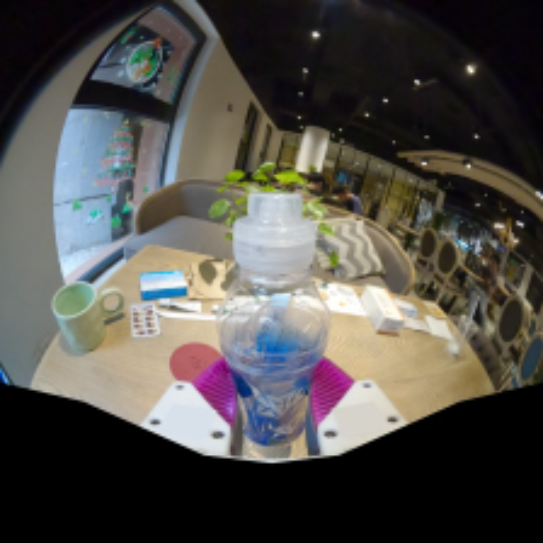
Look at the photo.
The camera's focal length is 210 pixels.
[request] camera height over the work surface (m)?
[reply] 0.288
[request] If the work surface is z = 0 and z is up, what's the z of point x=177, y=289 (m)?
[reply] 0.019
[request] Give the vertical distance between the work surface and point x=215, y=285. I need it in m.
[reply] 0.015
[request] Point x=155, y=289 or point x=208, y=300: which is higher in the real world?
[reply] point x=155, y=289
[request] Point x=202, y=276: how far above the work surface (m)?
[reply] 0.029
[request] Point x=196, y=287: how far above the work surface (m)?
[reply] 0.017
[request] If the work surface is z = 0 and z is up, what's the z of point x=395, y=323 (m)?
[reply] 0.036
